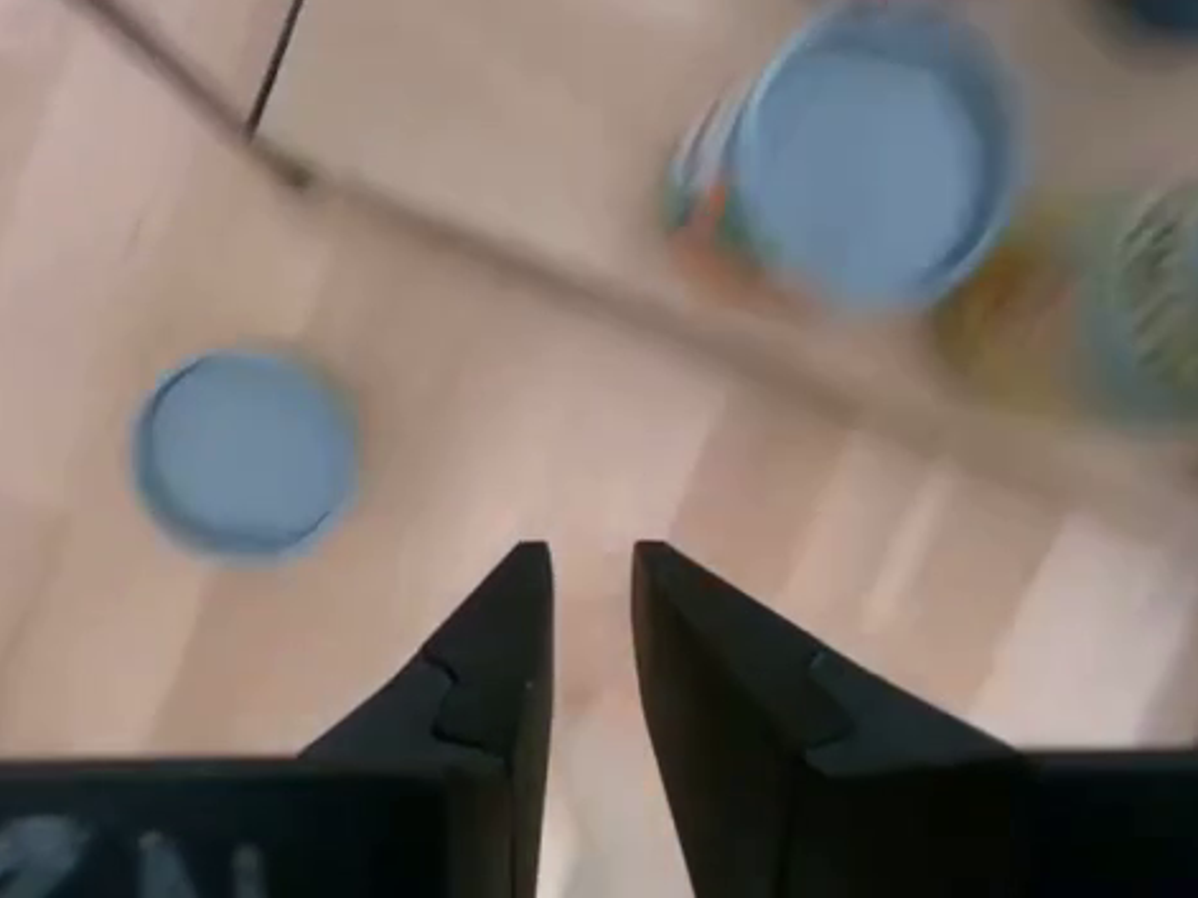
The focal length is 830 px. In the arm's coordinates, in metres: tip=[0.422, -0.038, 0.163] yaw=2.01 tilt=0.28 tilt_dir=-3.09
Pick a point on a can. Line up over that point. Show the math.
Can: at (845, 169)
Spot straight below the gripper: (497, 445)
Gap right in the picture ≈ 0.069 m
Gap up in the picture ≈ 0.071 m
Picture right, in the arm's axes = (cos(yaw), sin(yaw)) = (cos(2.01), sin(2.01)) = (-0.425, 0.905)
Picture up, in the arm's axes = (-sin(yaw), cos(yaw)) = (-0.905, -0.425)
Move = gap right × picture right + gap up × picture up = 0.069 × (-0.425, 0.905) + 0.071 × (-0.905, -0.425) = (-0.094, 0.032) m
Target = tip + move = (0.422, -0.038) + (-0.094, 0.032) = (0.328, -0.006) m
Length of the move = √((-0.094)² + 0.032²) = 0.099 m
Lined up before the move (within 0.02 m)? 0.099 ≥ 0.02, so no
